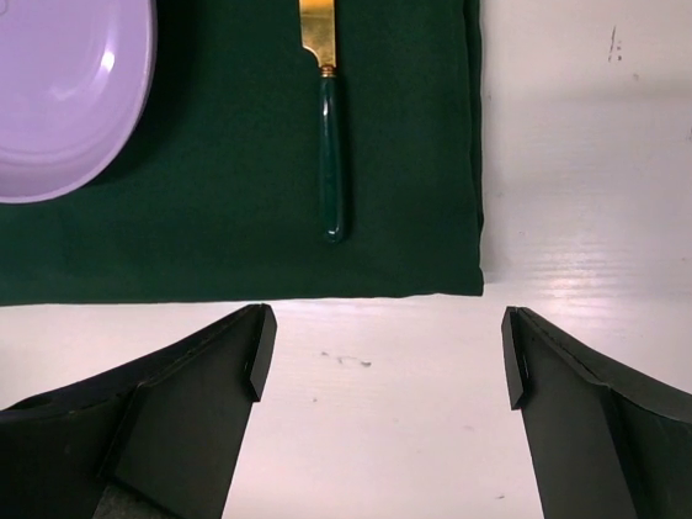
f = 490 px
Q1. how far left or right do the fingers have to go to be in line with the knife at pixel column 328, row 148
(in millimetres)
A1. Maybe 32 mm to the left.

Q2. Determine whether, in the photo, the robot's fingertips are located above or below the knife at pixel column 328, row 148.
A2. The robot's fingertips appear below the knife at pixel column 328, row 148 in the photo.

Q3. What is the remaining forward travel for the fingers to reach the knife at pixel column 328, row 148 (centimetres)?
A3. 10.7 cm in the pointing direction.

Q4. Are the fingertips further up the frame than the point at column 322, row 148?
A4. No.

